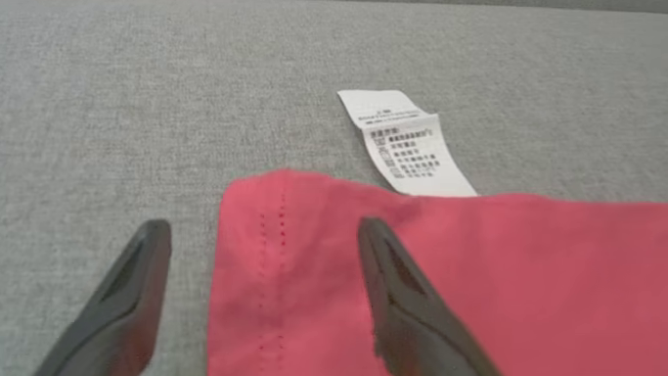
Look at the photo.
Query: What's the distance from my viewpoint to the white printed care label at pixel (409, 145) (centimeters)? Return JSON.
Result: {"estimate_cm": 16.5}
Query: Give me the direct distance from the spot at (269, 22) to the white printed care label at pixel (409, 145). I need it in centimeters. Return JSON.
Result: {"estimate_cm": 9.4}
Query: If you stretched a string from the spot at (452, 101) straight to the spot at (196, 165), how long would it be (centimeters)? Return JSON.
Result: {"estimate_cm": 10.1}
Query: I want to know how far the spot at (269, 22) is from the camera. I need it in centimeters. Return JSON.
Result: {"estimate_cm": 21.3}
Query: I wonder if the spot at (366, 371) is further away from the camera than the spot at (452, 101). Return JSON.
Result: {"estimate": false}
Query: quick check: the spot at (354, 84) or the spot at (196, 165) closer to cam? Return JSON.
Result: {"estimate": "spot at (196, 165)"}
